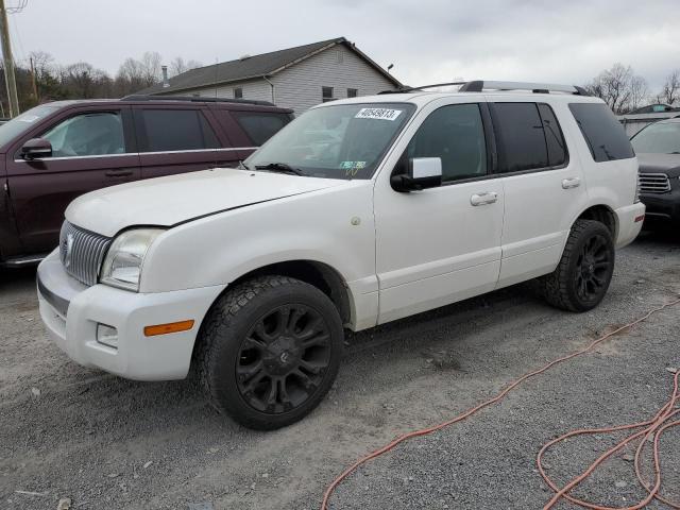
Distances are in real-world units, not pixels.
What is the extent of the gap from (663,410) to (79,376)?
362 centimetres

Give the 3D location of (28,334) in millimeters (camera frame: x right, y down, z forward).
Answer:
(-2478, 629, 4375)

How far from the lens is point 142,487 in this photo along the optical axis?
2.57 meters

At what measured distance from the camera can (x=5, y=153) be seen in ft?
16.9

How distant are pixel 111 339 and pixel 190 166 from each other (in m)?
3.84

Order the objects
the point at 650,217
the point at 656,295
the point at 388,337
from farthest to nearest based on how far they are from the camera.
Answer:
the point at 650,217 → the point at 656,295 → the point at 388,337

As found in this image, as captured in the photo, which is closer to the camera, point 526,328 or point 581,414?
point 581,414

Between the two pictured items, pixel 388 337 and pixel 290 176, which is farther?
pixel 388 337

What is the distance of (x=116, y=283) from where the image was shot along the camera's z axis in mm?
2639

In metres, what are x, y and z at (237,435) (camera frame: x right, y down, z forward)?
(-0.56, 0.98, 3.00)

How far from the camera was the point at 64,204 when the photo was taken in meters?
5.37

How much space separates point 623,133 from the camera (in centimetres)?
505

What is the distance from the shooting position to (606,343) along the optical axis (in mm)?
4172

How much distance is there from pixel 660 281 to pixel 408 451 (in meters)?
4.36

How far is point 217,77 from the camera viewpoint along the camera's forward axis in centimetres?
3042

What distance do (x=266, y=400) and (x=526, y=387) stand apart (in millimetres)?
1665

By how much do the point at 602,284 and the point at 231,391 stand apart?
3.61 m

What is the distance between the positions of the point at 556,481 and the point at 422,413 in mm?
818

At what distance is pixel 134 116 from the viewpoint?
19.4 ft

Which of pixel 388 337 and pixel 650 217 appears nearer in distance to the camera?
pixel 388 337

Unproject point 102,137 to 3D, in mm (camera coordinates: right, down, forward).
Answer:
(-2468, -1220, 5723)

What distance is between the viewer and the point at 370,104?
3834mm

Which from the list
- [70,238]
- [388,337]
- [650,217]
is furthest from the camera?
[650,217]
